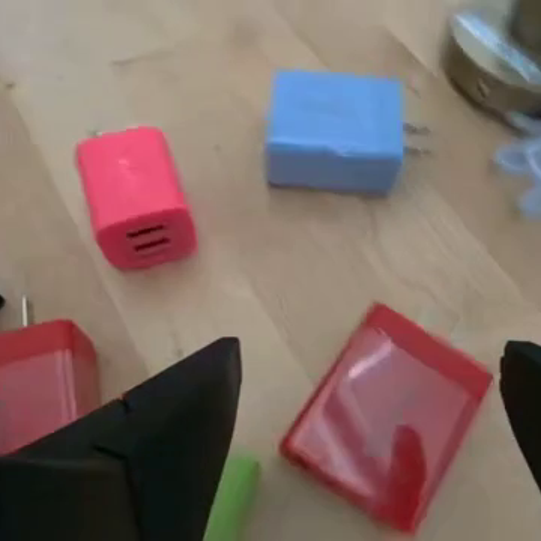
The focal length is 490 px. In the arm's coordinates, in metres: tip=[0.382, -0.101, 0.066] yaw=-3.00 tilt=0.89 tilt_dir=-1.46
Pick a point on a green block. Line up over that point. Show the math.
Green block: at (239, 474)
Where the gripper would land: (351, 402)
Error right in the image ≈ -0.031 m
Error up in the image ≈ -0.020 m
Image right, in the arm's axes = (cos(yaw), sin(yaw)) = (cos(-3.00), sin(-3.00)) = (-0.990, -0.141)
Image up, in the arm's axes = (-sin(yaw), cos(yaw)) = (0.141, -0.990)
Move = error right * image right + error up * image up = -0.031 * (-0.990, -0.141) + (-0.020) * (0.141, -0.990) = (0.028, 0.024) m
Goal = tip + move = (0.382, -0.101) + (0.028, 0.024) = (0.410, -0.077) m
Length of the move = sqrt(0.028^2 + 0.024^2) = 0.037 m
Lined up already (within 0.02 m)? 0.037 >= 0.02, so no
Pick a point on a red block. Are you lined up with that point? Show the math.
Red block: at (373, 438)
Where the gripper would land: (351, 402)
Error right in the image ≈ 0.006 m
Error up in the image ≈ -0.010 m
Image right, in the arm's axes = (cos(yaw), sin(yaw)) = (cos(-3.00), sin(-3.00)) = (-0.990, -0.141)
Image up, in the arm's axes = (-sin(yaw), cos(yaw)) = (0.141, -0.990)
Move = error right * image right + error up * image up = 0.006 * (-0.990, -0.141) + (-0.010) * (0.141, -0.990) = (-0.007, 0.009) m
Goal = tip + move = (0.382, -0.101) + (-0.007, 0.009) = (0.375, -0.092) m
Length of the move = sqrt((-0.007)^2 + 0.009^2) = 0.011 m
Lined up (within 0.02 m)? 0.011 < 0.02, so yes
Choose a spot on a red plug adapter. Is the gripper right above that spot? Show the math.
Red plug adapter: at (143, 226)
Where the gripper would land: (351, 402)
Error right in the image ≈ -0.069 m
Error up in the image ≈ 0.056 m
Image right, in the arm's axes = (cos(yaw), sin(yaw)) = (cos(-3.00), sin(-3.00)) = (-0.990, -0.141)
Image up, in the arm's axes = (-sin(yaw), cos(yaw)) = (0.141, -0.990)
Move = error right * image right + error up * image up = -0.069 * (-0.990, -0.141) + 0.056 * (0.141, -0.990) = (0.076, -0.046) m
Goal = tip + move = (0.382, -0.101) + (0.076, -0.046) = (0.458, -0.147) m
Length of the move = sqrt(0.076^2 + (-0.046)^2) = 0.089 m
Lined up (within 0.02 m)? 0.089 >= 0.02, so no
